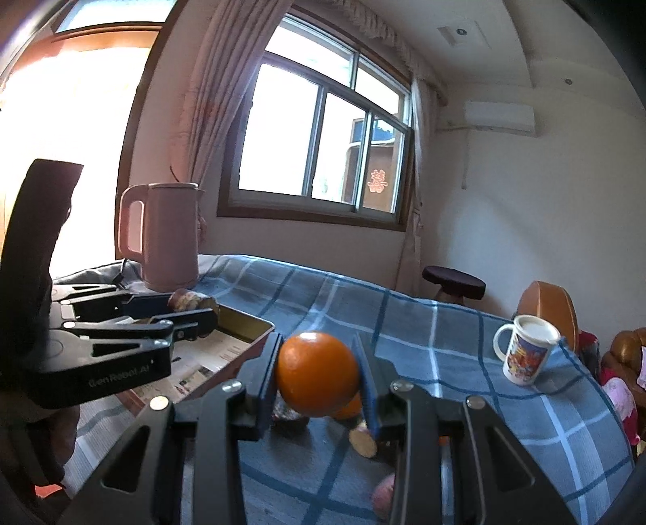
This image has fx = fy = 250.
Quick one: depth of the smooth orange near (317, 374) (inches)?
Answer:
Roughly 3 inches.
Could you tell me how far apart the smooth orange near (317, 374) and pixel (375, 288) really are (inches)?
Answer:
Roughly 17 inches.
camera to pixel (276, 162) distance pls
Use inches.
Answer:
Roughly 56 inches.
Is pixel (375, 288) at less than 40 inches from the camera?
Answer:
Yes.
